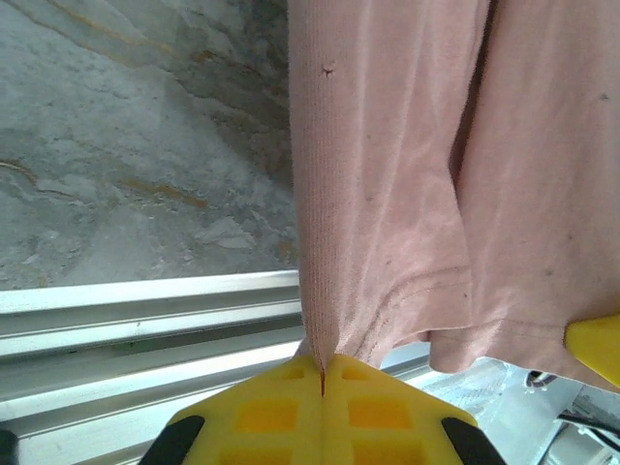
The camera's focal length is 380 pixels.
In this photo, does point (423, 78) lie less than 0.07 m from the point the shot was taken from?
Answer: no
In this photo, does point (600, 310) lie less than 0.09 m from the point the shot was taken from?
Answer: no
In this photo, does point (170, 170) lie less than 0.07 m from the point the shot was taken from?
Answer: no
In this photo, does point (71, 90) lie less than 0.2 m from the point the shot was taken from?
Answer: yes
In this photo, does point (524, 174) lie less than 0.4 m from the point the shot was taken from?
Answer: yes
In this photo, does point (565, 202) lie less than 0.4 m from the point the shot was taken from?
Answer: yes
